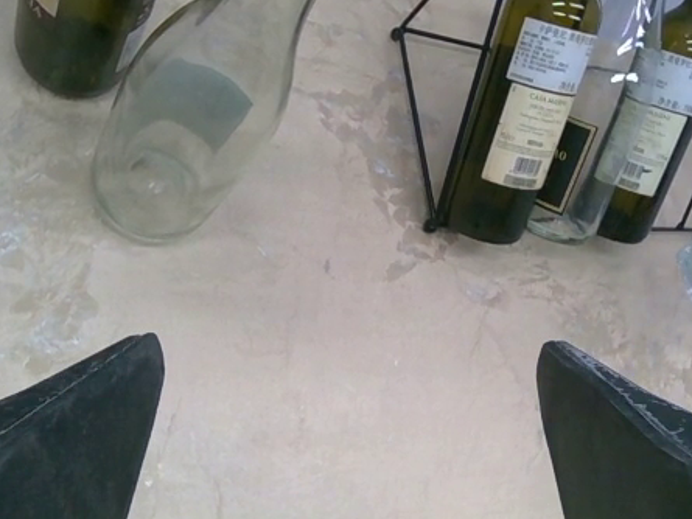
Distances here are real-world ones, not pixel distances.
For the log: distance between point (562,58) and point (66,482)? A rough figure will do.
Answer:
The distance of point (562,58) from point (66,482) is about 18 inches.
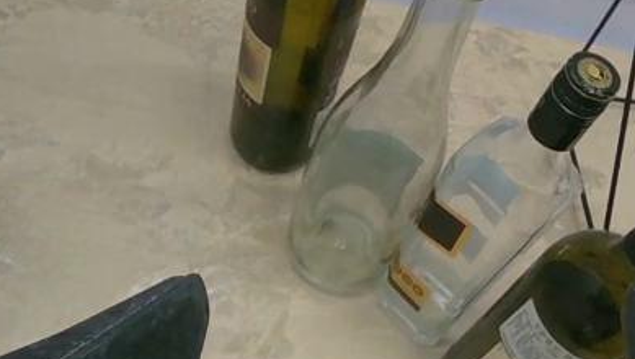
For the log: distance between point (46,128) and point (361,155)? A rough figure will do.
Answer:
The distance of point (46,128) from point (361,155) is about 11 inches.
